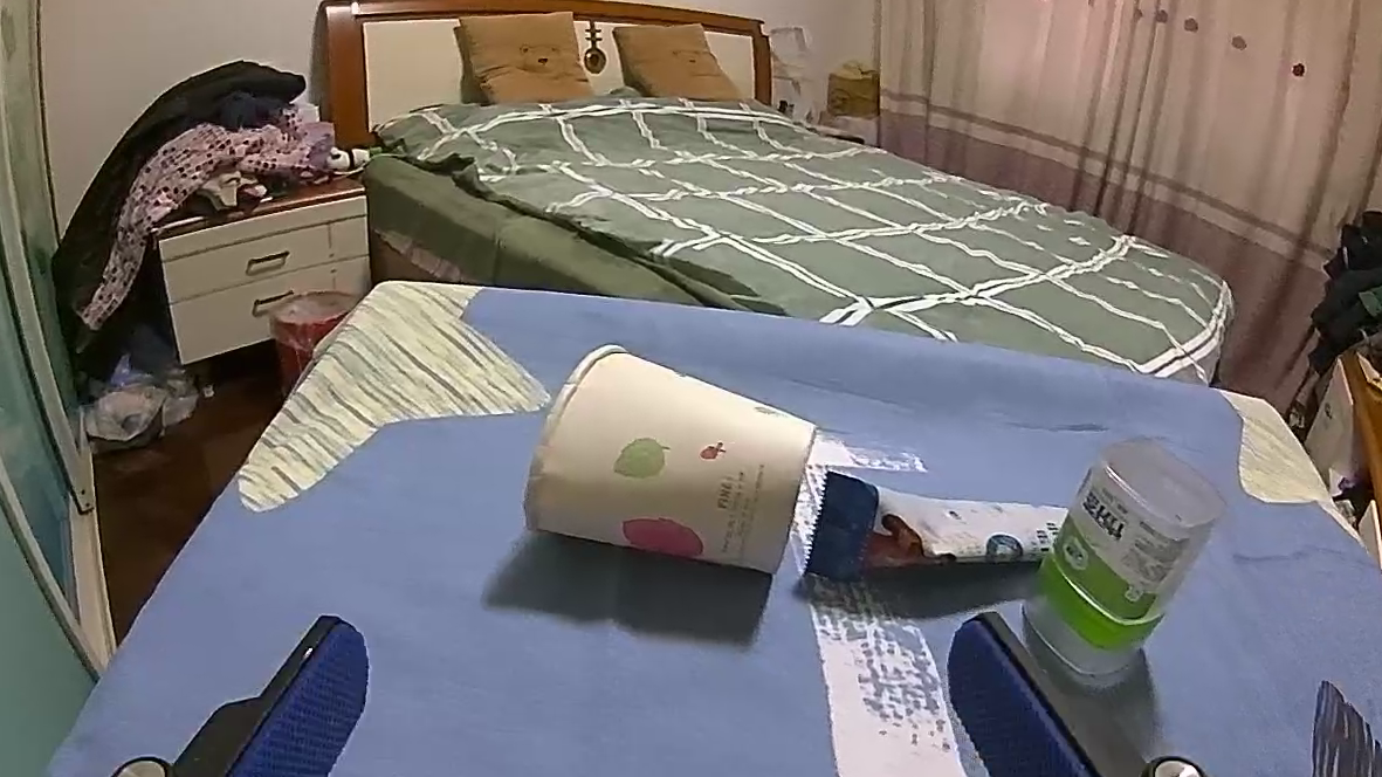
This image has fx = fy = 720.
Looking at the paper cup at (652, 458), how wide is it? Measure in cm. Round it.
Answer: 9 centimetres
